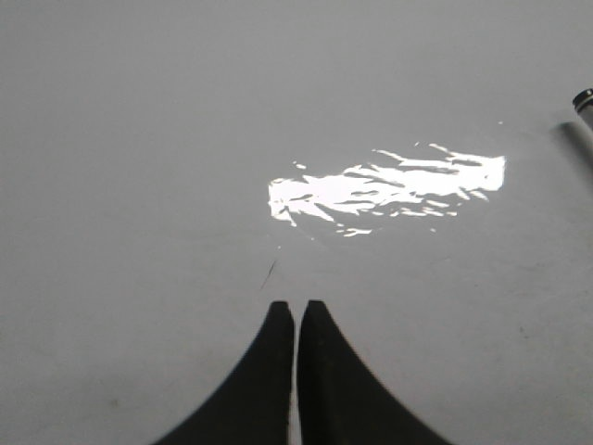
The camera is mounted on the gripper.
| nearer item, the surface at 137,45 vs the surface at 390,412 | The surface at 390,412 |
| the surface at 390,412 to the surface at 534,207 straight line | 20.8 cm |
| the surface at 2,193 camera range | 22.5 cm |
